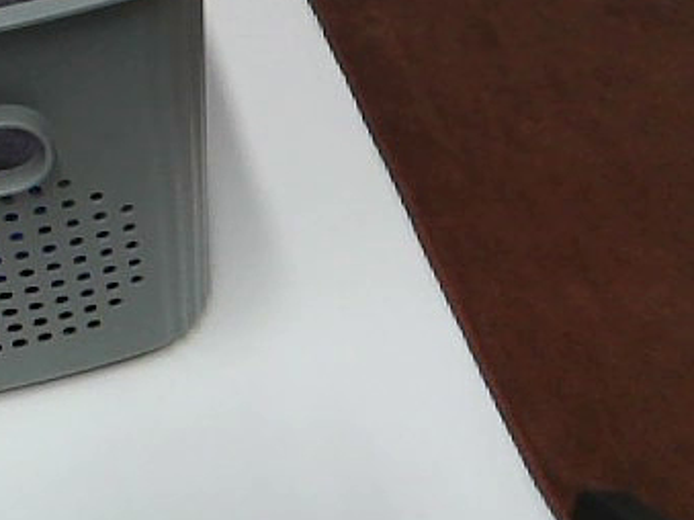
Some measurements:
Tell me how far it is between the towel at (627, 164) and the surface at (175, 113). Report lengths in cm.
about 28.5 cm
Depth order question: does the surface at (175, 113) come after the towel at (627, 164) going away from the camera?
no
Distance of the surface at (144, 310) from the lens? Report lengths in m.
about 0.415 m
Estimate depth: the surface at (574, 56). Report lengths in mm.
about 613 mm
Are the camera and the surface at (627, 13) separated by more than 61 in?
no
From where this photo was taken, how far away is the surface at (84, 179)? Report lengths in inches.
about 13.7 in
